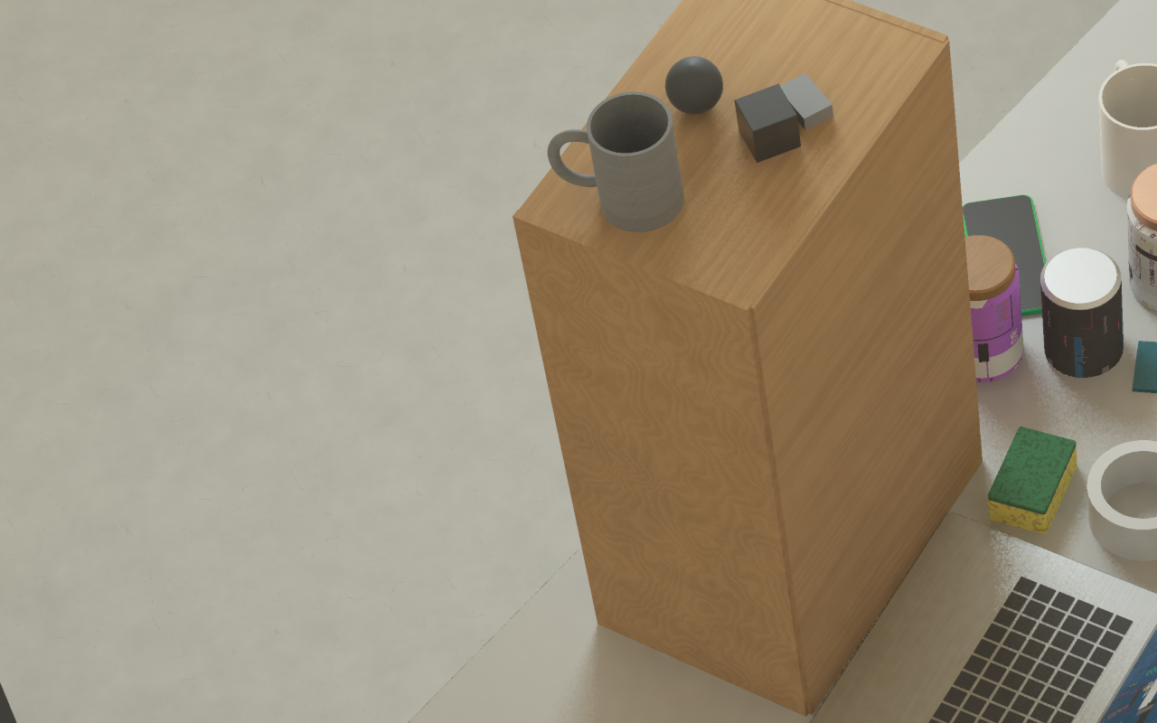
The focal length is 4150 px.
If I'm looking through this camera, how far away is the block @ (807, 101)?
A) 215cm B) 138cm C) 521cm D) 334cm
D)
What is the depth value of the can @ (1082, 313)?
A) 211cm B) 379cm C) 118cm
B)
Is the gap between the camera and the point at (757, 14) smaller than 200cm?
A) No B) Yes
A)
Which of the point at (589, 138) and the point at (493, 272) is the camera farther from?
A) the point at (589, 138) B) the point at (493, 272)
B)
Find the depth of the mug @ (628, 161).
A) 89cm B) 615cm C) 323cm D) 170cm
C)
